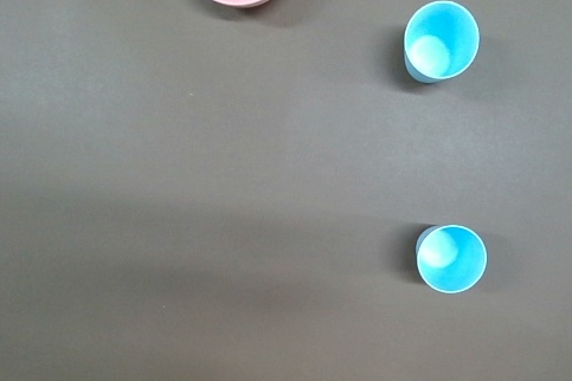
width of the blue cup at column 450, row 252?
87 millimetres
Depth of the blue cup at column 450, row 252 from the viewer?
573 millimetres
